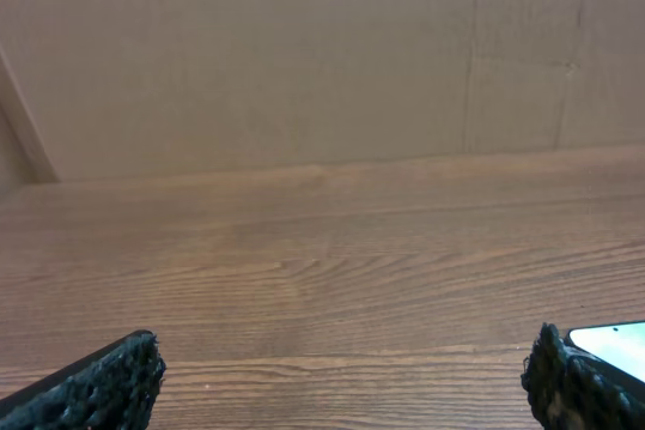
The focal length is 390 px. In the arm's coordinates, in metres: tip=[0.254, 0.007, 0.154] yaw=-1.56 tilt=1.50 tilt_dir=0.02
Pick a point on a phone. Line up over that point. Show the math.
Phone: pixel (639, 346)
Going straight down, the gripper lands: below the picture
Error right in the picture ≈ 0.194 m
Error up in the picture ≈ 0.123 m
Picture right, in the arm's axes = (cos(yaw), sin(yaw)) = (cos(-1.56), sin(-1.56)) = (0.011, -1.000)
Picture up, in the arm's axes = (-sin(yaw), cos(yaw)) = (1.000, 0.011)
Move = error right × picture right + error up × picture up = 0.194 × (0.011, -1.000) + 0.123 × (1.000, 0.011) = (0.125, -0.193) m
Goal = tip + move = (0.254, 0.007) + (0.125, -0.193) = (0.379, -0.186) m
Distance to move = √(0.125² + (-0.193)²) = 0.230 m
Lined up to begin with (within 0.02 m)? 0.230 ≥ 0.02, so no
